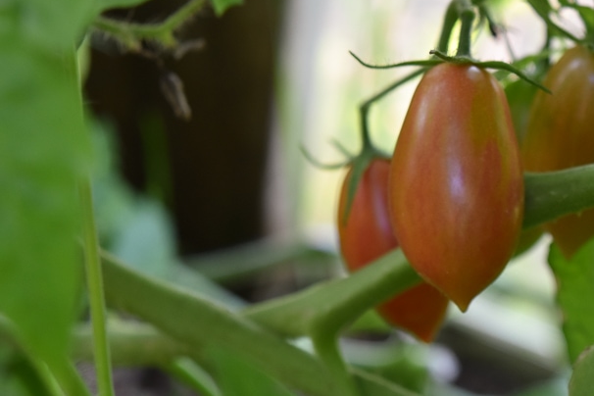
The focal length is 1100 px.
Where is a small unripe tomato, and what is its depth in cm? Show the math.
Location: (581, 129)
Edges: (564, 253), (593, 51)
Size in the image = sqrt((593 - 564)^2 + (253 - 51)^2) = 204 px
Actual size ≈ 5.2 cm
Depth = focal length * actual size / size in the image = 1100 * 5.2 / 204 = 28.0 cm
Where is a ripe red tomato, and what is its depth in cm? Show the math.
Location: (457, 180)
Edges: (457, 65), (463, 310)
Size in the image = sqrt((463 - 457)^2 + (310 - 65)^2) = 245 px
Actual size ≈ 5.5 cm
Depth = focal length * actual size / size in the image = 1100 * 5.5 / 245 = 24.7 cm
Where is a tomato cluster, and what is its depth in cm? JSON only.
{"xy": [482, 175], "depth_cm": 24.5}
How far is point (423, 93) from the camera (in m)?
0.25
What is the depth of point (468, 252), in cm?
24.6
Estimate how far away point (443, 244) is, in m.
0.25
